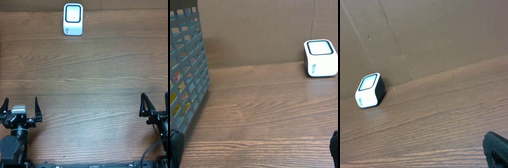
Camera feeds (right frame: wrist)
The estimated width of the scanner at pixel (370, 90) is 11.9 cm.
